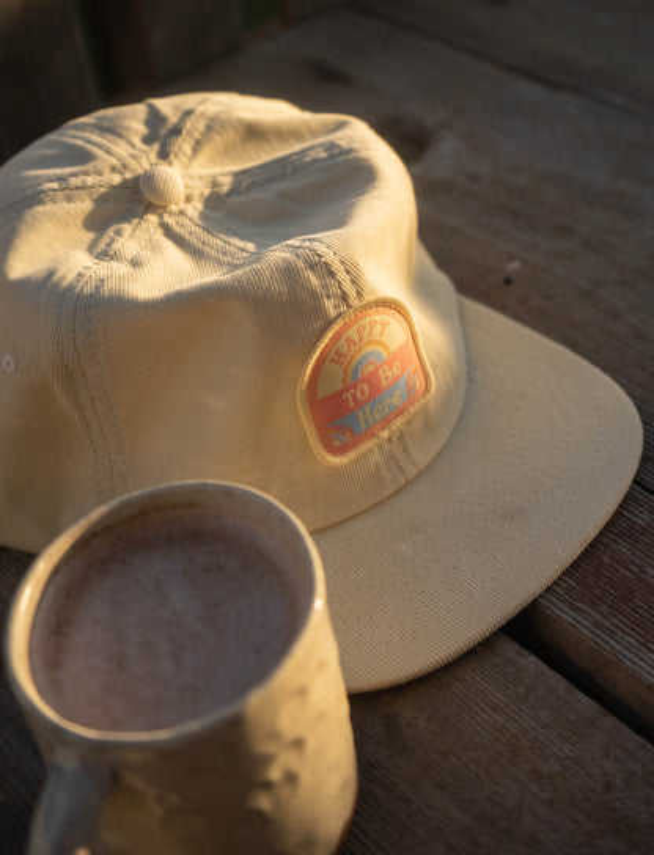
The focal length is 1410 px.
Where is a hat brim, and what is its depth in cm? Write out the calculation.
Location: (483, 506)
Edges: (348, 689), (590, 365)
Size in the image = sqrt((590 - 348)^2 + (689 - 365)^2) = 404 px
Actual size: about 14.3 cm
Distance = focal length * actual size / size in the image = 1410 * 14.3 / 404 = 49.9 cm
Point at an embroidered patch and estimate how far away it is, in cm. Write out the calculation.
Location: (362, 377)
Edges: (318, 453), (404, 307)
Size in the image = sqrt((404 - 318)^2 + (453 - 307)^2) = 169 px
Actual size: about 5.9 cm
Distance = focal length * actual size / size in the image = 1410 * 5.9 / 169 = 49.2 cm
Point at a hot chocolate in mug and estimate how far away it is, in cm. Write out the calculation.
Location: (183, 681)
Edges: (142, 492), (224, 851)
Size in the image = sqrt((224 - 142)^2 + (851 - 492)^2) = 368 px
Actual size: about 10.1 cm
Distance = focal length * actual size / size in the image = 1410 * 10.1 / 368 = 38.7 cm
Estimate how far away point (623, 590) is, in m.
0.47
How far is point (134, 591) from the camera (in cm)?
40.3
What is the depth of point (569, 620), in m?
0.47
